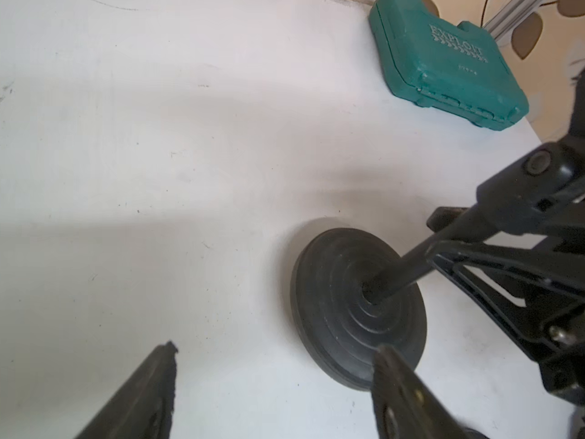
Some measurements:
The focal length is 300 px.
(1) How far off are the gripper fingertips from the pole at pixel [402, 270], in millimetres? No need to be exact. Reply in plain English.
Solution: The gap from the gripper tips to the pole at pixel [402, 270] is around 132mm.
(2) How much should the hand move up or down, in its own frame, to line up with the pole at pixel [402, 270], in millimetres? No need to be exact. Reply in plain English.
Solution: For the arm to point straight at the pole at pixel [402, 270], its up/down shift in the tool frame is 46mm down.
